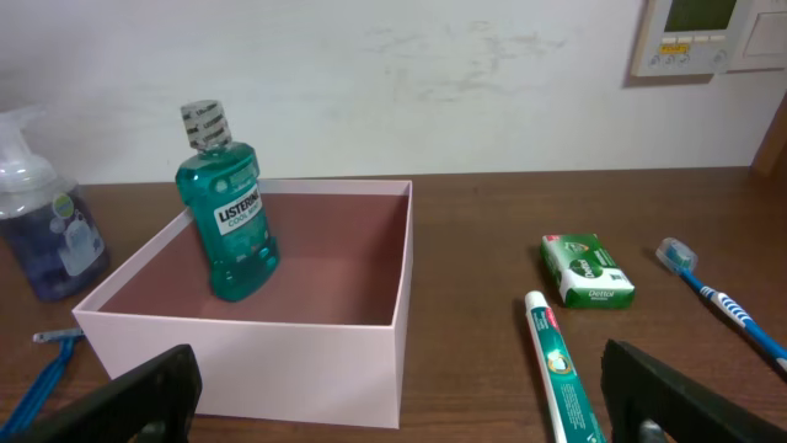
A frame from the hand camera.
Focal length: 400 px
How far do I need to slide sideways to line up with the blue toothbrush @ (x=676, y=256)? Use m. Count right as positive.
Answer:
+0.281
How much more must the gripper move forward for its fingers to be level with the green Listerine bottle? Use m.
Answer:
0.229
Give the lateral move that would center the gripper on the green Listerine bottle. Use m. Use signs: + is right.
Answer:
-0.138
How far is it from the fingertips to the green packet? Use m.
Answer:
0.302
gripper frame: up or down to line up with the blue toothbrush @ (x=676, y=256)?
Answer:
down
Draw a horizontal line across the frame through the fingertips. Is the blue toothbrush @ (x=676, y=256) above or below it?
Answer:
above
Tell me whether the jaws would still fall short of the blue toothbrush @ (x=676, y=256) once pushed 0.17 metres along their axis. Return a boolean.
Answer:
true
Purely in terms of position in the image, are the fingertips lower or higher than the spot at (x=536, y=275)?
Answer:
lower
